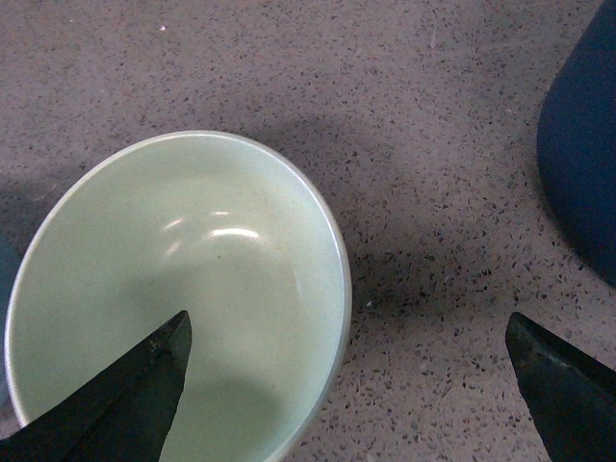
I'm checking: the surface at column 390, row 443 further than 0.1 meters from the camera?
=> yep
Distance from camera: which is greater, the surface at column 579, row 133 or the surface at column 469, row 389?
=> the surface at column 469, row 389
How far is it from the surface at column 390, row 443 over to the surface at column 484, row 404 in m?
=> 0.041 meters
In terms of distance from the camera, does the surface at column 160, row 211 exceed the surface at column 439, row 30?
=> nope
